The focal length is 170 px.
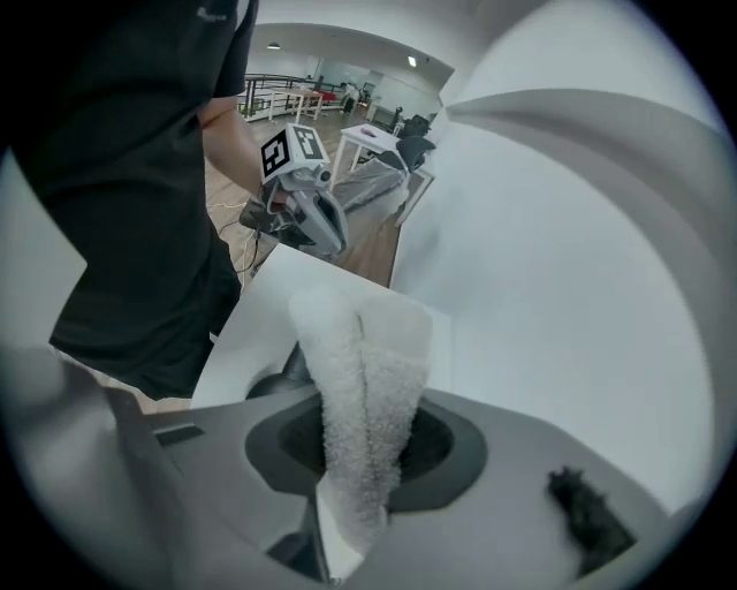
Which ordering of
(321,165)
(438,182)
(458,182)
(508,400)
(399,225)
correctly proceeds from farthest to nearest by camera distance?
(399,225) > (438,182) > (458,182) > (508,400) > (321,165)

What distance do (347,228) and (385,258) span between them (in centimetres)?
144.7

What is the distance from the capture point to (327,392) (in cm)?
7.6

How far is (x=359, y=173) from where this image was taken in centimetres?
93.2

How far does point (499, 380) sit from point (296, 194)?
0.549m

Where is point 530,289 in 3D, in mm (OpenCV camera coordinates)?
(402, -9, 341)

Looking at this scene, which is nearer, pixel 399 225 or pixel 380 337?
pixel 380 337

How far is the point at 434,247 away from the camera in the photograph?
3.153ft

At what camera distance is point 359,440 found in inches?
2.66

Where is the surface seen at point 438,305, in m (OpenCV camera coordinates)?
(0.298, 0.053, 0.715)

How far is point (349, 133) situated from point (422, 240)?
1180 millimetres

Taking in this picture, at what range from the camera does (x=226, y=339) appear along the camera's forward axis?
305mm

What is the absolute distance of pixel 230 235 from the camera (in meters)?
1.234

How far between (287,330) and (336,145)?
3.432 metres

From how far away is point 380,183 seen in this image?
0.754 m

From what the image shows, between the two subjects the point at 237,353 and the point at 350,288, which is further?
the point at 350,288

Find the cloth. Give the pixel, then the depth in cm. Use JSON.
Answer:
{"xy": [363, 393], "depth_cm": 7.4}

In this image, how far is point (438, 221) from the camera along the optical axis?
1054 millimetres
